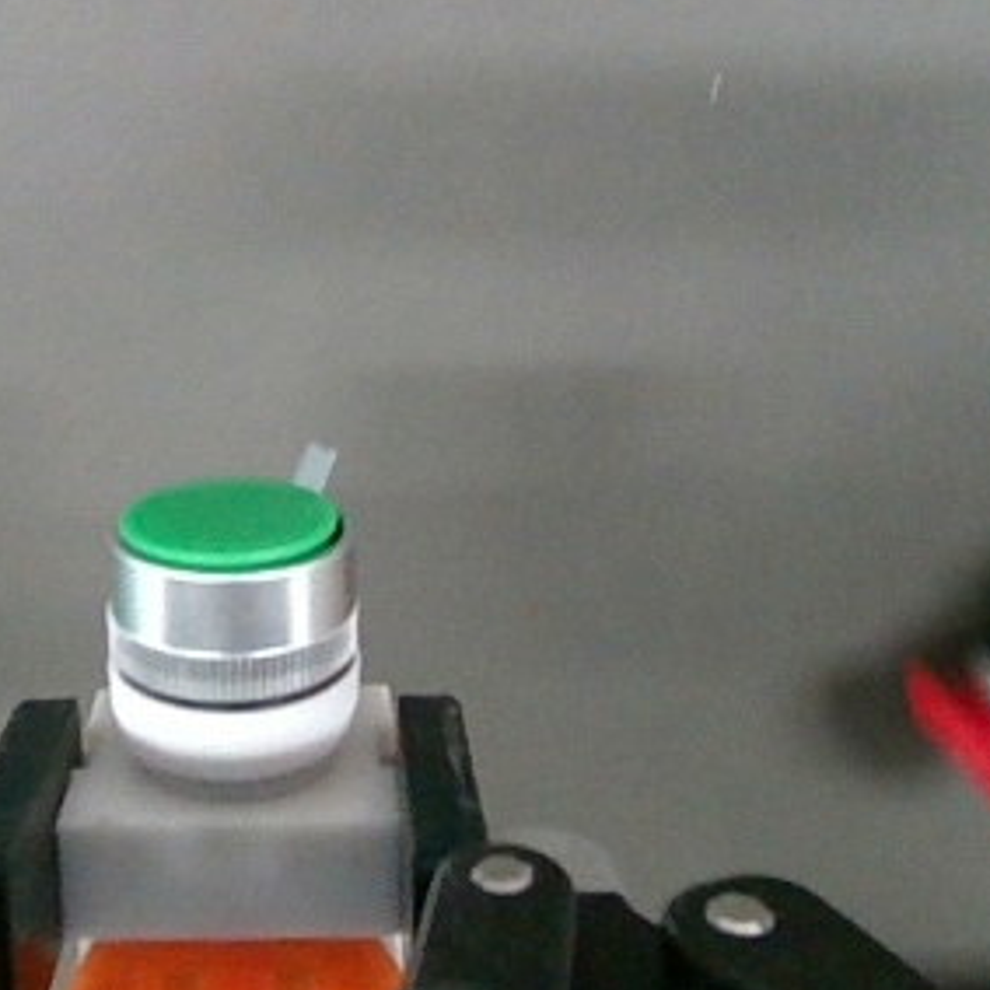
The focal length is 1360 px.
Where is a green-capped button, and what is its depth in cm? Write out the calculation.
Pixel: (225, 526)
Edge pixels: (120, 526), (341, 526)
Span in the image = 341 − 120 = 221 px
True span ≈ 2.4 cm
Distance from the camera = focal length × true span / span in the image = 1360 × 2.4 / 221 = 14.8 cm
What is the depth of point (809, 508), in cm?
27.4
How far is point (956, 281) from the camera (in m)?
0.26
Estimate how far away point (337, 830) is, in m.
0.14
